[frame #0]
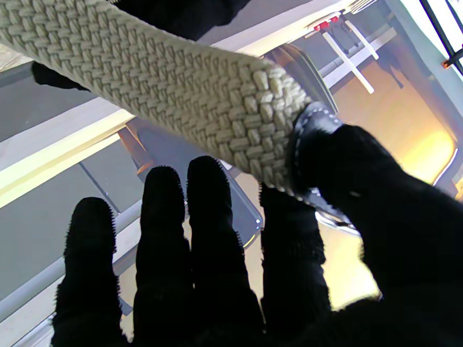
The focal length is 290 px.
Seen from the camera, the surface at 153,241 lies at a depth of 0.10 metres.
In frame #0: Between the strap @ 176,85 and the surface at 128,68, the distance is 0.02 metres.
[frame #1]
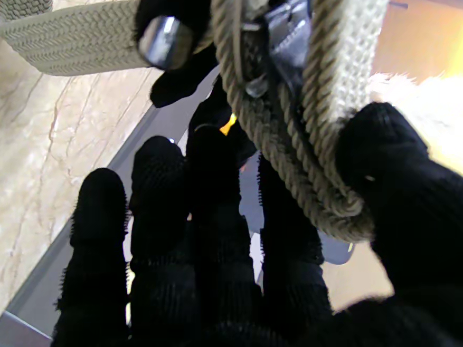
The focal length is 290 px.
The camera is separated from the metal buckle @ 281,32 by 0.08 metres.
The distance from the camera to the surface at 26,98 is 0.26 metres.
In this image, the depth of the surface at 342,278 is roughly 0.39 metres.
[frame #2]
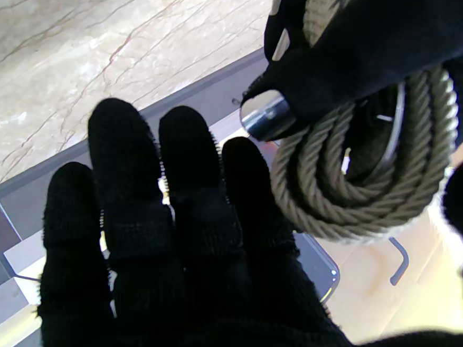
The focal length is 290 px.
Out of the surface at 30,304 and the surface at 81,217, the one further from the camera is the surface at 30,304.
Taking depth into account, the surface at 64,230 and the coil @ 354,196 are 0.10 metres apart.
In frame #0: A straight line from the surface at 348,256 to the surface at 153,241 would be 0.52 metres long.
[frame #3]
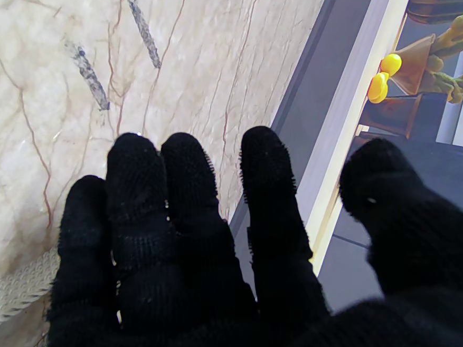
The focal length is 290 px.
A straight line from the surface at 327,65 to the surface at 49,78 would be 0.48 metres long.
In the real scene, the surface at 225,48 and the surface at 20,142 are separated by 0.22 metres, point to point.
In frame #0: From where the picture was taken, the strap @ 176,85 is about 0.09 metres away.
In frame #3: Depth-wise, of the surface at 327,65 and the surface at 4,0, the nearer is the surface at 4,0.
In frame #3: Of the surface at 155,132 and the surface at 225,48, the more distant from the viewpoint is the surface at 225,48.
